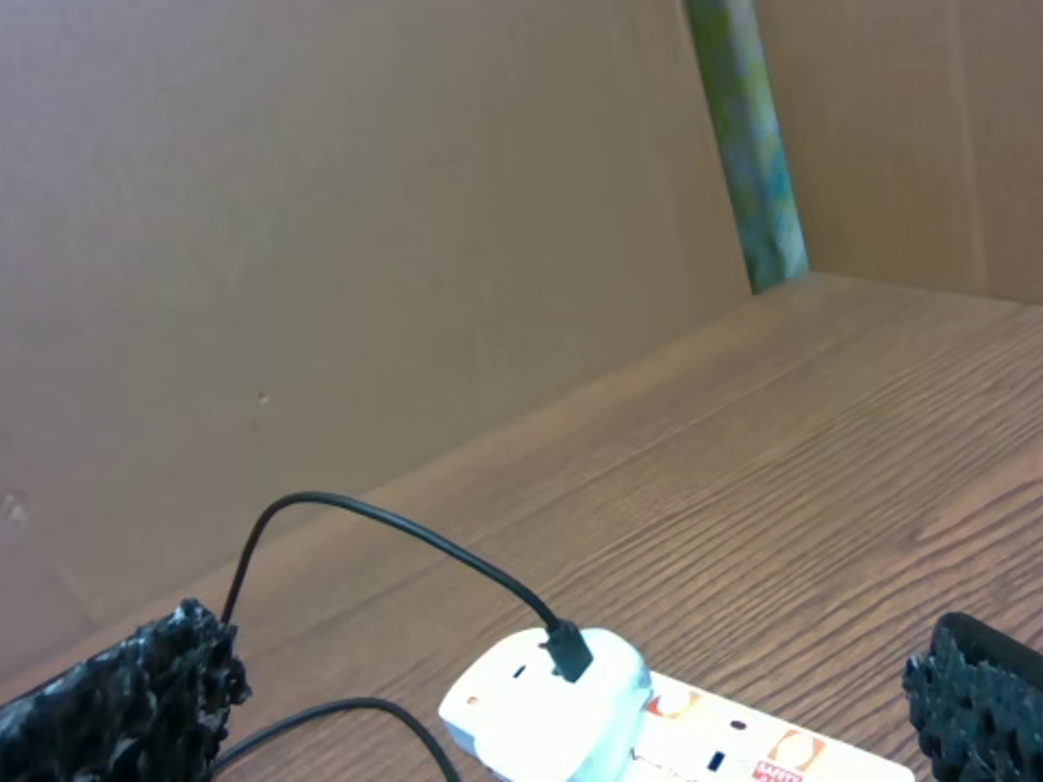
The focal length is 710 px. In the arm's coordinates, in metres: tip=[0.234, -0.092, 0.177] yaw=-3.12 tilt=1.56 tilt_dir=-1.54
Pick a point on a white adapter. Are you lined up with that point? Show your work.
White adapter: pixel (546, 728)
Going straight down, the gripper lands: below the picture
Error right in the picture ≈ -0.066 m
Error up in the picture ≈ 0.112 m
Picture right, in the arm's axes = (cos(yaw), sin(yaw)) = (cos(-3.12), sin(-3.12)) = (-1.000, -0.022)
Picture up, in the arm's axes = (-sin(yaw), cos(yaw)) = (0.022, -1.000)
Move = error right × picture right + error up × picture up = -0.066 × (-1.000, -0.022) + 0.112 × (0.022, -1.000) = (0.068, -0.111) m
Target = tip + move = (0.234, -0.092) + (0.068, -0.111) = (0.302, -0.203) m
Distance to move = √(0.068² + (-0.111)²) = 0.130 m
Lined up (within 0.02 m)? 0.130 ≥ 0.02, so no
